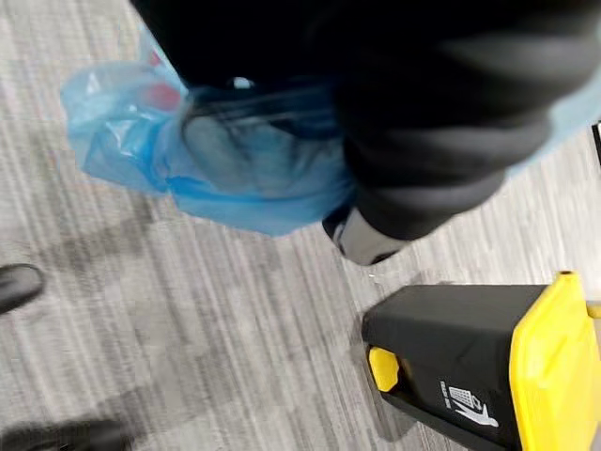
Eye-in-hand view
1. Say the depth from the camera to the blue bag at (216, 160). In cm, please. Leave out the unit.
9.5
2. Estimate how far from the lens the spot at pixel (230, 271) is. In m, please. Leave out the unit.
0.646
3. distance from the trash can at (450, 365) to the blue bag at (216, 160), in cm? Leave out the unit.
64.5
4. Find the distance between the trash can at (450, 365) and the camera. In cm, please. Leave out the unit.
57.6
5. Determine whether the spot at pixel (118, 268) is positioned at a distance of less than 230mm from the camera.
No
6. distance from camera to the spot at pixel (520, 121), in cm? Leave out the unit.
5.0
